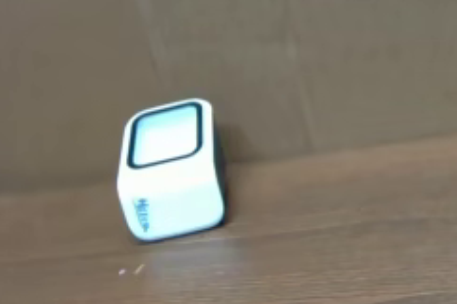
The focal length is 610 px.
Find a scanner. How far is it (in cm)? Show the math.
Pixel: (170, 168)
Edges: (117, 180), (217, 162)
Apparent size = √((217 − 117)² + (180 − 162)²) = 102 px
Actual size ≈ 9.1 cm
Distance from the camera = focal length × actual size ÷ apparent size = 610 × 9.1 ÷ 102 = 54.4 cm
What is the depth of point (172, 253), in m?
0.527
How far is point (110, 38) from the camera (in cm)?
64.9
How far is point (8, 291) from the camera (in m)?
0.534
